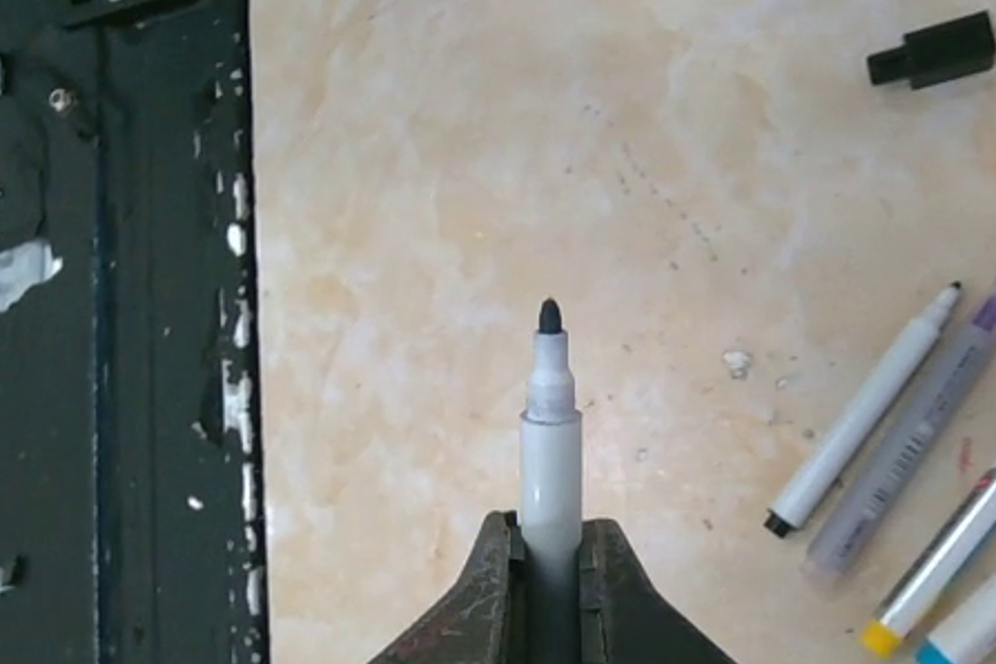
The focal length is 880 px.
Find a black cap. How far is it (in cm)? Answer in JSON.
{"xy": [932, 52], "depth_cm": 24.1}
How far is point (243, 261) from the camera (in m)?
0.312
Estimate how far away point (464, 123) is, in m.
0.294
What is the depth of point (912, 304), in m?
0.246
